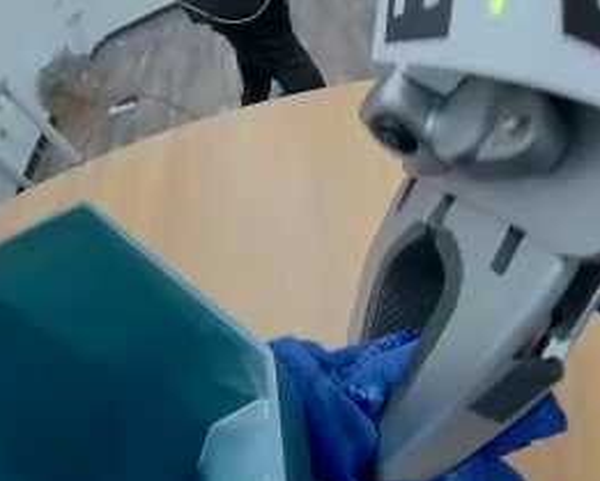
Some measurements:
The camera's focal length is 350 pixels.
Prompt: How much distance separates the camera from the surface at [187, 31]?
A: 175 cm
B: 297 cm
Response: B

Prompt: What's the range from the camera to the surface at [488, 436]?
A: 10 cm
B: 20 cm
C: 40 cm
D: 5 cm
Response: A

Prompt: For this photo, is the surface at [520, 316] or the surface at [67, 130] closer to the camera?
A: the surface at [67, 130]
B: the surface at [520, 316]
Response: B

